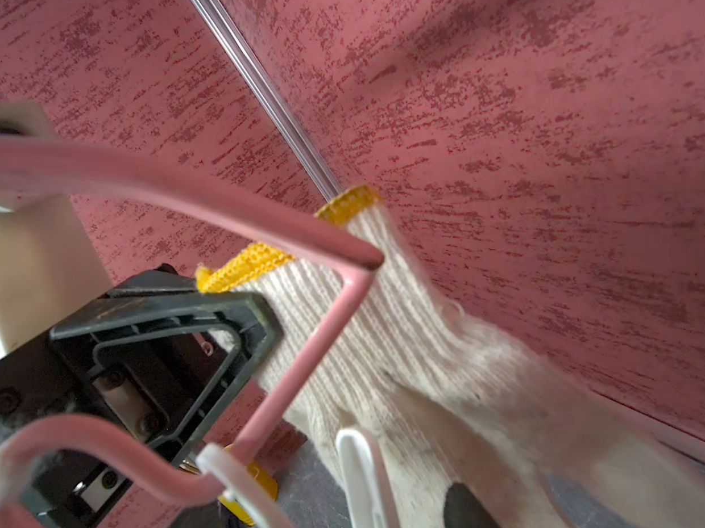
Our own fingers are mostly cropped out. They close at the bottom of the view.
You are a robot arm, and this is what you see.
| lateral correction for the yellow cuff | left |
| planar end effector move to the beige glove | 4.0 cm to the right and 1.5 cm up |
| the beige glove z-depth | 10.7 cm |
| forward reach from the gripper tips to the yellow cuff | 3.9 cm |
